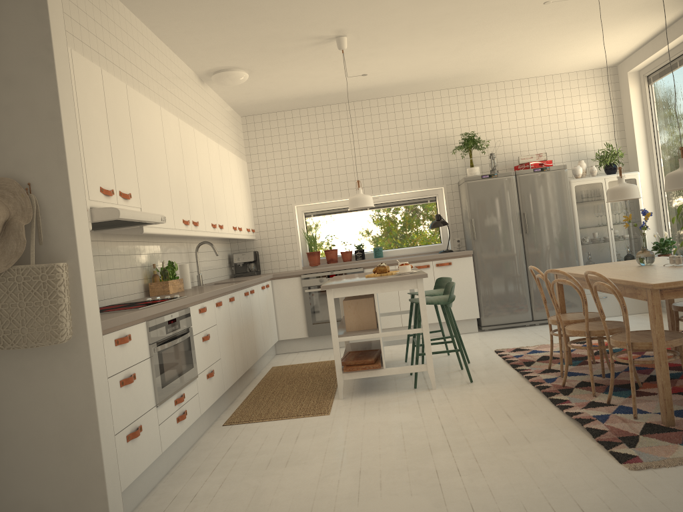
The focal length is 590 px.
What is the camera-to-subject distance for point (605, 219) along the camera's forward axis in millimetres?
6638

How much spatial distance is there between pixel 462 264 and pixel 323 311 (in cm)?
166

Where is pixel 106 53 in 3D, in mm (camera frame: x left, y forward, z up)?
(1410, 3548, 1192)

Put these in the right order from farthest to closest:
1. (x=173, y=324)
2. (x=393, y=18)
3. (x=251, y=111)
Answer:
(x=251, y=111), (x=393, y=18), (x=173, y=324)

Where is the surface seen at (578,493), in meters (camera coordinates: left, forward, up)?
(-0.98, 2.44, -0.99)

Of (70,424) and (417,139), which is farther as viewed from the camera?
(417,139)

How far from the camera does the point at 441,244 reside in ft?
24.1

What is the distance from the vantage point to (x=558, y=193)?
660 cm

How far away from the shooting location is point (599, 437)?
117 inches

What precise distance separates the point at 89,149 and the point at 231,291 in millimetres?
2030

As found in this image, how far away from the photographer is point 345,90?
21.9ft

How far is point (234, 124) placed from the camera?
6900 mm

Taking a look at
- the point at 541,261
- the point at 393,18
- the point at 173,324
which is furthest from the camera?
the point at 541,261

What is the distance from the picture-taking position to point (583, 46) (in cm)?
610

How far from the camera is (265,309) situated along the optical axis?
622cm

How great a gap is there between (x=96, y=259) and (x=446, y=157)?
4.58 meters

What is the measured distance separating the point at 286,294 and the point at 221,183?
154cm

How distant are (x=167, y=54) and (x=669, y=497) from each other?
4.40 m

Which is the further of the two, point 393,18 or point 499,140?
point 499,140

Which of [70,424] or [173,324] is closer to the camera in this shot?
[70,424]

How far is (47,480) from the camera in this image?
237cm

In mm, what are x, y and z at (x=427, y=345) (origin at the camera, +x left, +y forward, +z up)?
(-635, 4380, -696)

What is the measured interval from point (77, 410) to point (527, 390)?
2.91m
